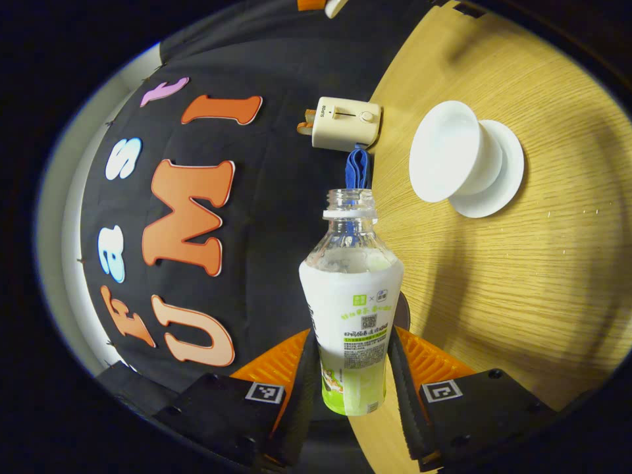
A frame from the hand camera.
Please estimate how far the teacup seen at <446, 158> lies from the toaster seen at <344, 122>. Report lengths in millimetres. 352 mm.
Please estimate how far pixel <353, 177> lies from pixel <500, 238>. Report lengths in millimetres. 385 mm.
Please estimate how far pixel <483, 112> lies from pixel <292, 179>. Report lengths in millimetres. 520 mm.
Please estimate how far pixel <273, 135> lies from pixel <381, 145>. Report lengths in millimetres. 357 mm.
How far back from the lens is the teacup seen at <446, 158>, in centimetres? 12.0 cm.
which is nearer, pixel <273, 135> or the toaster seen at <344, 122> The toaster seen at <344, 122>.
